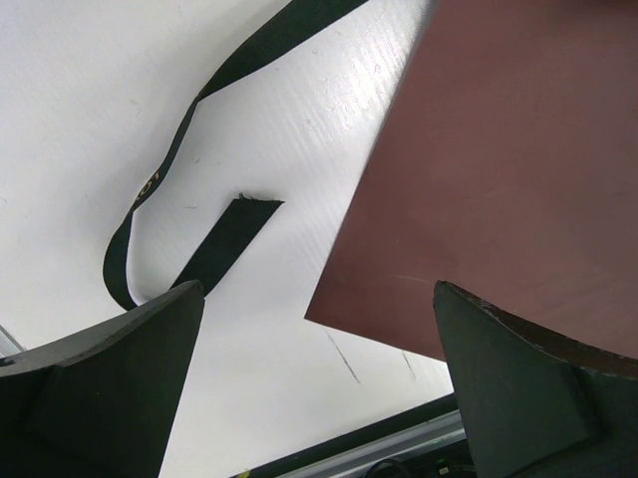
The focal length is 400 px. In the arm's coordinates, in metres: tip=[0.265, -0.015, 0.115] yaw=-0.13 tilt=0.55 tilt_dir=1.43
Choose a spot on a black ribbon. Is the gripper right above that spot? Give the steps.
Black ribbon: pixel (302, 19)
Where the gripper would land: (303, 209)
Offset right in the image ≈ 0.002 m
Offset up in the image ≈ 0.104 m
Image right, in the arm's axes = (cos(yaw), sin(yaw)) = (cos(-0.13), sin(-0.13)) = (0.992, -0.130)
Image up, in the arm's axes = (-sin(yaw), cos(yaw)) = (0.130, 0.992)
Move = offset right · image right + offset up · image up = 0.002 · (0.992, -0.130) + 0.104 · (0.130, 0.992) = (0.016, 0.103) m
Goal = tip + move = (0.265, -0.015) + (0.016, 0.103) = (0.281, 0.088) m
Distance to move = √(0.016² + 0.103²) = 0.104 m
Lined up (within 0.02 m)? 0.104 ≥ 0.02, so no
